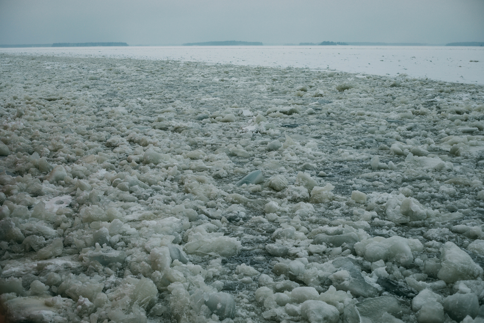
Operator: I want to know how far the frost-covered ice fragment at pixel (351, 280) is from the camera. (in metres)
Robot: 4.52 meters
